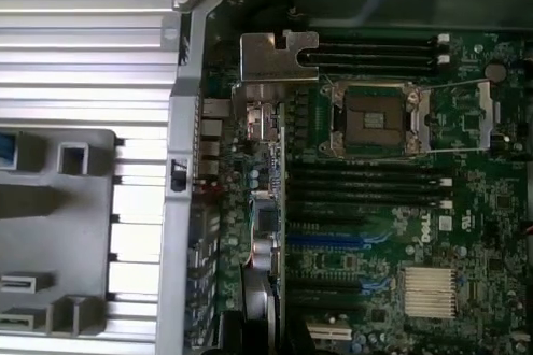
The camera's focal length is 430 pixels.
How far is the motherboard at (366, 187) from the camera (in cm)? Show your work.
Actual size ≈ 30.9 cm
Edge pixels: (361, 354), (371, 29)
Apparent size = sqrt((371 - 361)^2 + (354 - 29)^2) = 325 px
Depth = focal length * actual size / apparent size = 430 * 30.9 / 325 = 40.9 cm
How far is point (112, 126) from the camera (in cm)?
44.7
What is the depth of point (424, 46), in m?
0.406
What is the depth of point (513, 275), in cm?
38.6
